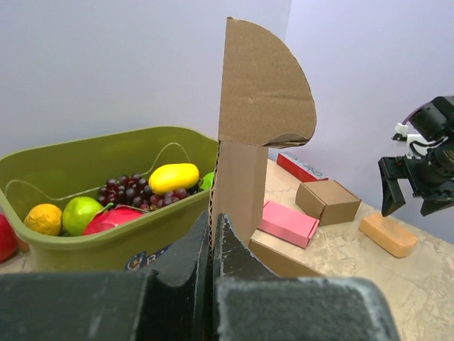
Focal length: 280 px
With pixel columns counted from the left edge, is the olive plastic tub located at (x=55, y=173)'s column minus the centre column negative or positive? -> negative
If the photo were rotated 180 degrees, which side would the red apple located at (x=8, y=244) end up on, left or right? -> right
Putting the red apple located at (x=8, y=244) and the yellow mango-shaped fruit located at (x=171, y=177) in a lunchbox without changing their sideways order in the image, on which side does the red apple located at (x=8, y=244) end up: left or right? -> left
